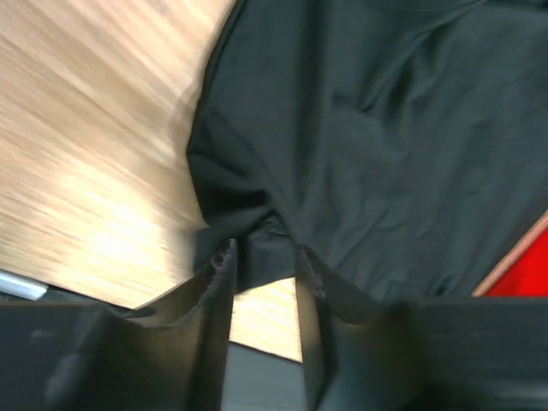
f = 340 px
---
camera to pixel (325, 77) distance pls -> Approx. 20.5 centimeters.
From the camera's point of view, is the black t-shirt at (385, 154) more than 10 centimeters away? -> Yep.
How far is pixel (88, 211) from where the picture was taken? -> Approx. 17.8 centimeters.
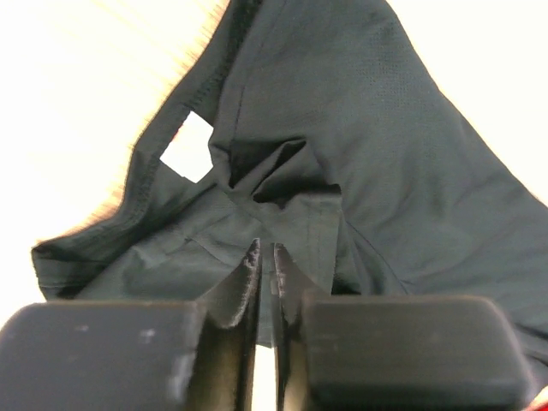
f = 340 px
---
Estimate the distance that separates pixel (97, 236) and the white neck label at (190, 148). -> Approx. 7.2 centimeters.
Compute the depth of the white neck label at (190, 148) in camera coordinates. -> Approx. 16.6 centimeters.
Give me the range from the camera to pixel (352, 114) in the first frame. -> Approx. 23.0 centimeters.
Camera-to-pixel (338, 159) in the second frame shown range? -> Approx. 18.4 centimeters.
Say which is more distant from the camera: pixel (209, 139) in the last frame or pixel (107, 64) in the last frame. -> Pixel (209, 139) in the last frame.
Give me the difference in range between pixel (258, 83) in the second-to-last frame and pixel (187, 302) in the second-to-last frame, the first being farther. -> Approx. 10.7 centimeters.
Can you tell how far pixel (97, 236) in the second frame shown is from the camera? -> Approx. 18.2 centimeters.
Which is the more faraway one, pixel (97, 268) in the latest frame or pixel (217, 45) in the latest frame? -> Pixel (97, 268) in the latest frame.
